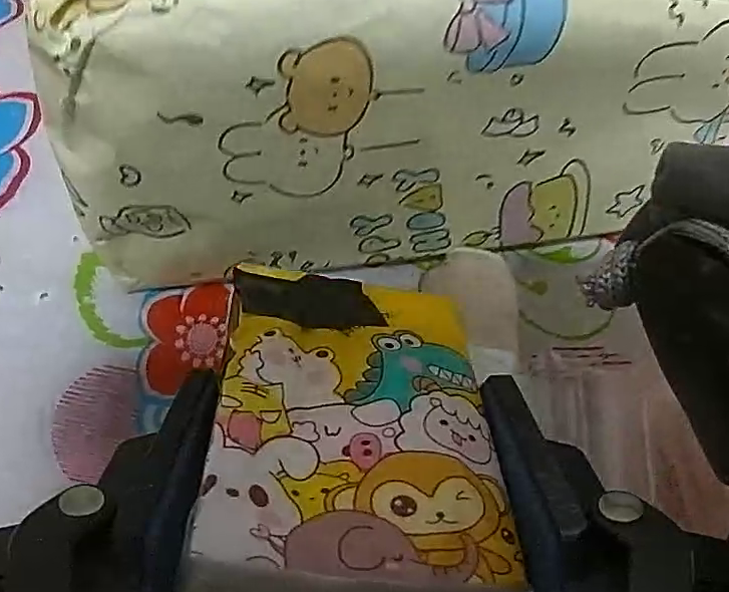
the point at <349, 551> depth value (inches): 3.1
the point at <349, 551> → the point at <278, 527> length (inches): 0.4
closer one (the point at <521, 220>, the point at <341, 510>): point at <341, 510>
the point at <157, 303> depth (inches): 7.1
